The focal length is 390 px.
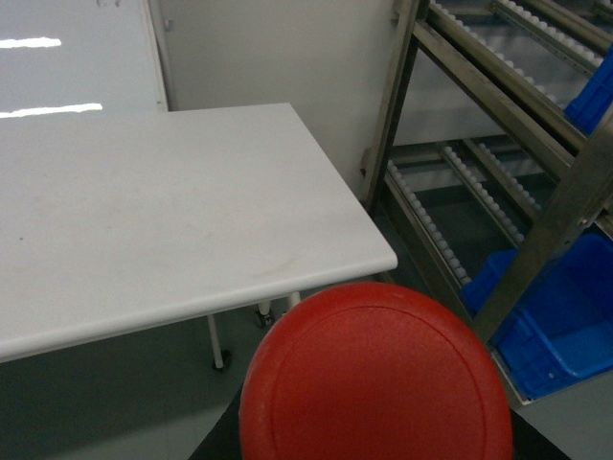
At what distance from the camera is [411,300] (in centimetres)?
6.8

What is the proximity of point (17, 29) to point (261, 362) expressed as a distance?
840mm

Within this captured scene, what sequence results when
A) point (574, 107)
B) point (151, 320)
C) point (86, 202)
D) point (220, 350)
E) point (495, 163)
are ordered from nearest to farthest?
point (151, 320)
point (86, 202)
point (574, 107)
point (220, 350)
point (495, 163)

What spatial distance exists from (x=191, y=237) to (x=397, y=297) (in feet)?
1.573

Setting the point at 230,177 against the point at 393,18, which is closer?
the point at 230,177

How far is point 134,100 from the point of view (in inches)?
29.12

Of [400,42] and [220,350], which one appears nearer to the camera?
[400,42]

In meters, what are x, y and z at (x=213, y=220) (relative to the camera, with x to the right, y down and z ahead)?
(-0.141, -0.025, 0.539)

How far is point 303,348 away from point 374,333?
13mm

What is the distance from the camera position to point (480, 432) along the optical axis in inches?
2.47

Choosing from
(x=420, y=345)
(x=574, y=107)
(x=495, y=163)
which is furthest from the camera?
(x=495, y=163)

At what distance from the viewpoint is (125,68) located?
28.23 inches

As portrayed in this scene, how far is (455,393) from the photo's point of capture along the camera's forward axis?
65 mm

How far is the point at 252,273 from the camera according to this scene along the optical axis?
1.562ft

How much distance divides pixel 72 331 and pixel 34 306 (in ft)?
0.193

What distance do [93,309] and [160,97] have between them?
48.9 centimetres

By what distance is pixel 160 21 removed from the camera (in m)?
0.706

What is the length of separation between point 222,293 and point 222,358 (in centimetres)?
73.3

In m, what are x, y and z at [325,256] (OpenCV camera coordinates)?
(0.014, 0.023, 0.507)

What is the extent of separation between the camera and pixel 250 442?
0.066 meters

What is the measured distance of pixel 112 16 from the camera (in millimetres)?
684

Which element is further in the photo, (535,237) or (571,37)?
(571,37)

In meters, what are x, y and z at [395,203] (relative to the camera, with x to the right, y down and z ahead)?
(0.268, -0.117, 1.292)
